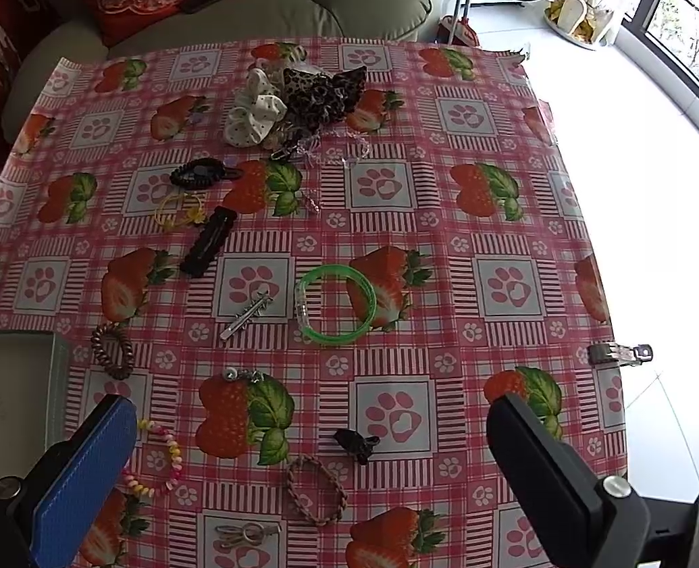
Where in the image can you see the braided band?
(316, 490)

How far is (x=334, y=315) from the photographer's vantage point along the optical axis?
0.380 m

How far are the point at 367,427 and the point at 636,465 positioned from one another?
1.046 m

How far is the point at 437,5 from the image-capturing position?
45.30 inches

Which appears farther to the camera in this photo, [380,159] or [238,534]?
[380,159]

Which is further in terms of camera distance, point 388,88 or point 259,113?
point 388,88

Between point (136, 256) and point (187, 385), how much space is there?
0.151 metres

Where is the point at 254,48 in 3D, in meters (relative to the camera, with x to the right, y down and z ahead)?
(-0.137, -0.361, 0.552)

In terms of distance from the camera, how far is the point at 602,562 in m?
0.050

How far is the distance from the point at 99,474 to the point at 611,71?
2.328m

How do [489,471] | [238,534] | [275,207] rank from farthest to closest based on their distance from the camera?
[275,207], [489,471], [238,534]

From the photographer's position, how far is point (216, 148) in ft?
1.506

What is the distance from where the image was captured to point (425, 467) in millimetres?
326

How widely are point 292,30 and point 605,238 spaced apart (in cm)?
110.4

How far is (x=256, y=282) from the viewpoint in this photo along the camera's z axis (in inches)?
15.34

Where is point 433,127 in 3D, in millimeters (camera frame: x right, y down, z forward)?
(109, -195, 490)

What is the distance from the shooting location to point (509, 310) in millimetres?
390

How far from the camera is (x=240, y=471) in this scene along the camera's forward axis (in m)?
0.316
